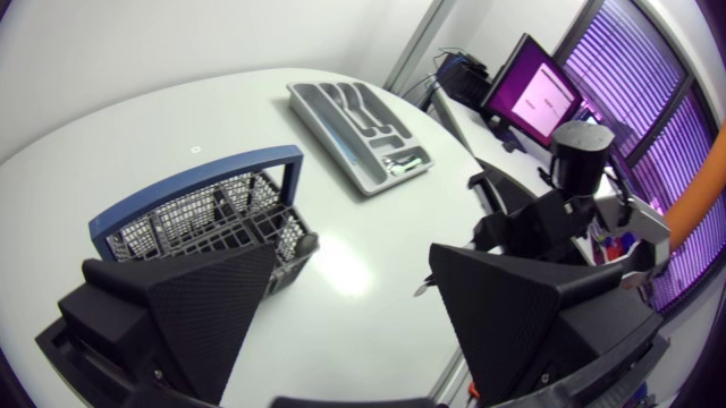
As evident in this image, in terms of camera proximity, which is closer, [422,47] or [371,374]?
[371,374]

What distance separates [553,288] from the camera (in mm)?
39

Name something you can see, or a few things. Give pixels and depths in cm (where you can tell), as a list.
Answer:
- basket (205, 221): 25.5 cm
- organizer (342, 141)

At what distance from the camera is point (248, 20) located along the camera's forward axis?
0.57 m

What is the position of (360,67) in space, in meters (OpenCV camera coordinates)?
(0.037, -0.548, 1.110)

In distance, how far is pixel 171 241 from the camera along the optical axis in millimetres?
219

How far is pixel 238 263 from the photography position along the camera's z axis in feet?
0.24

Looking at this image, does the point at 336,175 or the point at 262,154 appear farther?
the point at 336,175

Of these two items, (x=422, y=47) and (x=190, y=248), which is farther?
(x=422, y=47)

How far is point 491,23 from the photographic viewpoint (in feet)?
5.13

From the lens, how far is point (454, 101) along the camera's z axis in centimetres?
127.2

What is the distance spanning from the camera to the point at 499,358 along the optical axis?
52 millimetres

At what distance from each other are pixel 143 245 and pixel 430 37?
39.17 inches

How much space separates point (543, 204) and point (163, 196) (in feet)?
0.93

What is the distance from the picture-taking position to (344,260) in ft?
1.39

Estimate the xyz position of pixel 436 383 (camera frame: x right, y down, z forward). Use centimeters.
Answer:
(14.0, 33.3, 31.9)

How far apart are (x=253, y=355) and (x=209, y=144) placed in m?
0.40

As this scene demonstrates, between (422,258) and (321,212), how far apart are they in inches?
8.72
